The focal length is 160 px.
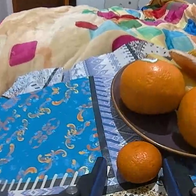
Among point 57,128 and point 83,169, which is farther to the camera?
point 57,128

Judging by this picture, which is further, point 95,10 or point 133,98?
point 95,10

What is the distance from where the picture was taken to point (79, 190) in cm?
7.6

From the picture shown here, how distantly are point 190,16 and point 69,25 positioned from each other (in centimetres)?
56.6

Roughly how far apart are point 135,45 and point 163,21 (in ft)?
1.27

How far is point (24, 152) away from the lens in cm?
14.8

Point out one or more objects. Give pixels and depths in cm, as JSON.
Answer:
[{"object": "brown plate", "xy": [125, 120], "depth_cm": 14.2}, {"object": "colourful quilt", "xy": [85, 32], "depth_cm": 45.6}]

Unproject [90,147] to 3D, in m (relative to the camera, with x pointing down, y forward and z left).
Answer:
(0.048, 0.147, 0.009)

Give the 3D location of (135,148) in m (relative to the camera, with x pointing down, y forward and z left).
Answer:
(0.038, 0.110, -0.028)

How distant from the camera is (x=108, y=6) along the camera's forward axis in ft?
4.68

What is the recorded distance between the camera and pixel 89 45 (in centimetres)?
39.1

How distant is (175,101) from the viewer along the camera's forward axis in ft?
0.41

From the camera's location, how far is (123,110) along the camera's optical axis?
0.16m

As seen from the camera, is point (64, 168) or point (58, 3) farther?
point (58, 3)

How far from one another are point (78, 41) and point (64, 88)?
25.9 cm

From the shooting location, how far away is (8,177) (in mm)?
127

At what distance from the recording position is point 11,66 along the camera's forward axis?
1.322 feet

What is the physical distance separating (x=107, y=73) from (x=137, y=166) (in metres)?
0.26
